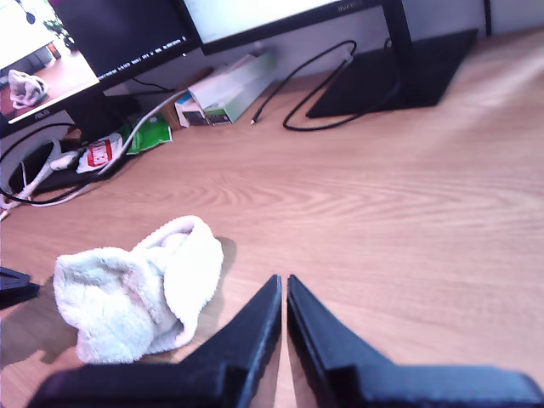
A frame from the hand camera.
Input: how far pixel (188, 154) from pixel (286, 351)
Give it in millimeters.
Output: The distance is about 434 millimeters.
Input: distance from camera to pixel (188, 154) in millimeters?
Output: 623 millimeters.
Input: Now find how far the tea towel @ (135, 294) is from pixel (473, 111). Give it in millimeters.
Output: About 347 millimeters, straight-line.
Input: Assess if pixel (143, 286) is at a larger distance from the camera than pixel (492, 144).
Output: no
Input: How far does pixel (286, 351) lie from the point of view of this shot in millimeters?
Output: Looks like 259 millimeters.
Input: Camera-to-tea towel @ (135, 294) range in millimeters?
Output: About 284 millimeters from the camera.
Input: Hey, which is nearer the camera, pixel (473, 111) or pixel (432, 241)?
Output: Closer: pixel (432, 241)
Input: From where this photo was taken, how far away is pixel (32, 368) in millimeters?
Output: Close to 367 millimeters.
